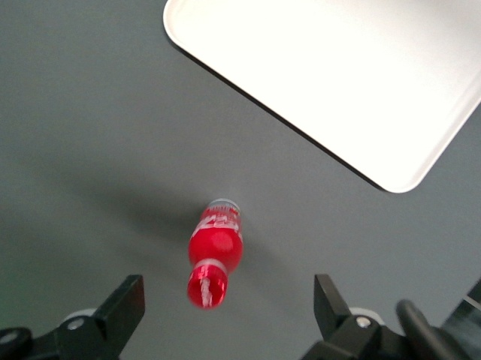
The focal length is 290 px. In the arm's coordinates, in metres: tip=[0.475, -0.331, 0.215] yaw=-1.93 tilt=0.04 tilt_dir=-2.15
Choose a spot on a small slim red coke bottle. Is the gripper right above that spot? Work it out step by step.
Small slim red coke bottle: pixel (216, 239)
Where the gripper would land: (228, 223)
Error right in the image ≈ -0.010 m
Error up in the image ≈ -0.007 m
Image right, in the arm's axes = (cos(yaw), sin(yaw)) = (cos(-1.93), sin(-1.93)) = (-0.352, -0.936)
Image up, in the arm's axes = (-sin(yaw), cos(yaw)) = (0.936, -0.352)
Move = error right · image right + error up · image up = -0.010 · (-0.352, -0.936) + (-0.007) · (0.936, -0.352) = (-0.003, 0.012) m
Goal = tip + move = (0.475, -0.331) + (-0.003, 0.012) = (0.472, -0.319) m
Length of the move = √((-0.003)² + 0.012²) = 0.012 m
Lined up (within 0.02 m)? 0.012 < 0.02, so yes
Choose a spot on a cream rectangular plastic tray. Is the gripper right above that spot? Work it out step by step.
Cream rectangular plastic tray: pixel (376, 78)
Where the gripper would land: (228, 223)
Error right in the image ≈ 0.178 m
Error up in the image ≈ 0.144 m
Image right, in the arm's axes = (cos(yaw), sin(yaw)) = (cos(-1.93), sin(-1.93)) = (-0.352, -0.936)
Image up, in the arm's axes = (-sin(yaw), cos(yaw)) = (0.936, -0.352)
Move = error right · image right + error up · image up = 0.178 · (-0.352, -0.936) + 0.144 · (0.936, -0.352) = (0.072, -0.217) m
Goal = tip + move = (0.475, -0.331) + (0.072, -0.217) = (0.547, -0.548) m
Length of the move = √(0.072² + (-0.217)²) = 0.229 m
Lined up (within 0.02 m)? 0.229 ≥ 0.02, so no
